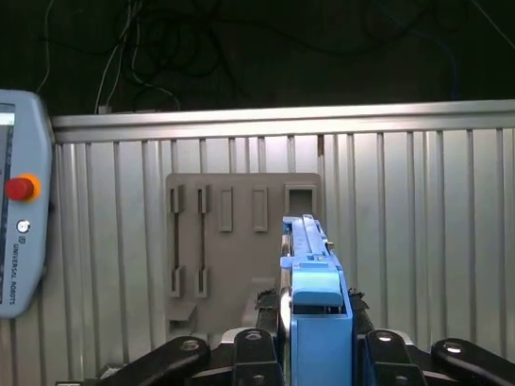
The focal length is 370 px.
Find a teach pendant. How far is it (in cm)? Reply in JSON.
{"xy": [8, 207], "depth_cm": 47.4}
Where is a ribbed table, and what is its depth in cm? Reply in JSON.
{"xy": [453, 216], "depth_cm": 49.8}
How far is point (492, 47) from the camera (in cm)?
131.3
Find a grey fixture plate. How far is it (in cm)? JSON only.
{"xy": [227, 255], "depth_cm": 49.8}
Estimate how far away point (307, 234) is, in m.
0.205
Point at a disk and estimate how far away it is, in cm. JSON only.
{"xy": [306, 244], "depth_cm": 18.7}
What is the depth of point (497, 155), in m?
0.495
